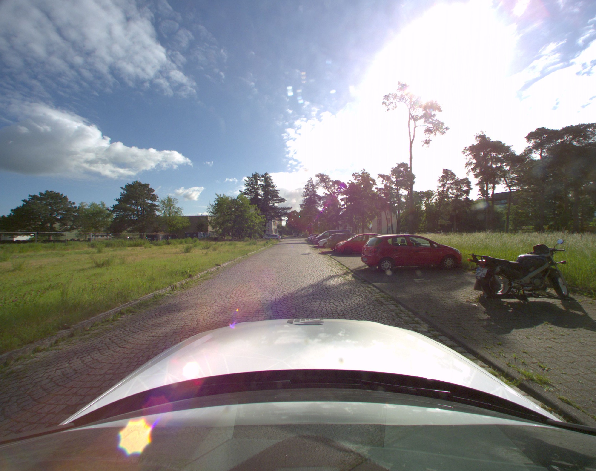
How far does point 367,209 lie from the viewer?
60.8 m

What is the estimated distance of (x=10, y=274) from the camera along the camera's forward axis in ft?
28.2

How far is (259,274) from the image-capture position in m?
8.13

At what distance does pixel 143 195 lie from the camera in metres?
70.3

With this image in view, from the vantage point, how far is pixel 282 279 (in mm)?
7114

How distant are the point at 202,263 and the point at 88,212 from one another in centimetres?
8572

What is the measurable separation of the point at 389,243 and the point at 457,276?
2.43 m

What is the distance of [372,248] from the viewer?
8.87m

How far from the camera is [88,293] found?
509cm

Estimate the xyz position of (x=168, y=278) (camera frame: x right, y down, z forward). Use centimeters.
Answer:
(-420, 139, 703)

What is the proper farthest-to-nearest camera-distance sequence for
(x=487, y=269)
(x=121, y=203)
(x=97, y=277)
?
1. (x=121, y=203)
2. (x=97, y=277)
3. (x=487, y=269)

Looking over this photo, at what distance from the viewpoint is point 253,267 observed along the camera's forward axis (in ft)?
33.2

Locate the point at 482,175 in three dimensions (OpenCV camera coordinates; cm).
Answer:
(3710, -1184, 4585)

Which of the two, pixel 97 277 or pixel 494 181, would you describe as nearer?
pixel 97 277

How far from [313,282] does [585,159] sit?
52256 millimetres

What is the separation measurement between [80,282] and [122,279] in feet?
3.02

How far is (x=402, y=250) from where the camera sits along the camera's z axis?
8710 mm

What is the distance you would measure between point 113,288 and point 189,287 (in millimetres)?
1850

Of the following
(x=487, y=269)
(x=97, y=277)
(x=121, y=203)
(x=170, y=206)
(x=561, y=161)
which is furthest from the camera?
(x=170, y=206)

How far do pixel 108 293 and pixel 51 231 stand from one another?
9712 centimetres

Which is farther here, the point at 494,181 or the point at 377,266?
the point at 494,181

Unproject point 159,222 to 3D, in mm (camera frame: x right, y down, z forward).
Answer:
(-45843, -3798, 71724)

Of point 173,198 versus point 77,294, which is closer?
point 77,294
